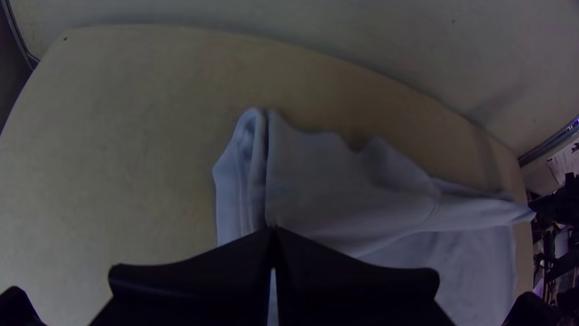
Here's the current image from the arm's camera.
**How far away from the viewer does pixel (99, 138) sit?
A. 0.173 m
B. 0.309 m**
A

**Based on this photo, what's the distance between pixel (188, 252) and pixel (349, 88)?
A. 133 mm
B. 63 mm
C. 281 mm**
C

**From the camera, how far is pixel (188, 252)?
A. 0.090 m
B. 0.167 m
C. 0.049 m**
B

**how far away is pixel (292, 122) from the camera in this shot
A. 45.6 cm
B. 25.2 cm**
B

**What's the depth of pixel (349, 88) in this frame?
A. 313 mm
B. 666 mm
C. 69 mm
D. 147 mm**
A

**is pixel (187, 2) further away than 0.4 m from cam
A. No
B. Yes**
A

